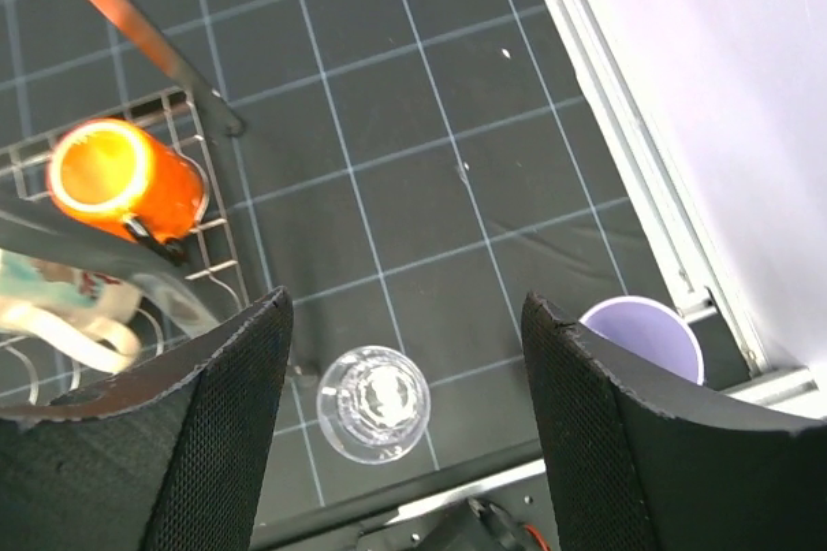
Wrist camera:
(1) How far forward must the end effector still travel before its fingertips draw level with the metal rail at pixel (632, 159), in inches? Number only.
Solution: 12.1
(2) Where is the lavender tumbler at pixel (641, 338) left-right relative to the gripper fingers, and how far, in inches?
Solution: right 6.5
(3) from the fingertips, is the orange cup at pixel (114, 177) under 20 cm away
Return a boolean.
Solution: False
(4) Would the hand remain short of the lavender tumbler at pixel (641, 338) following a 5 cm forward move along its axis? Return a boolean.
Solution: True
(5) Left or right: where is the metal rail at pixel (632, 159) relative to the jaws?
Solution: right
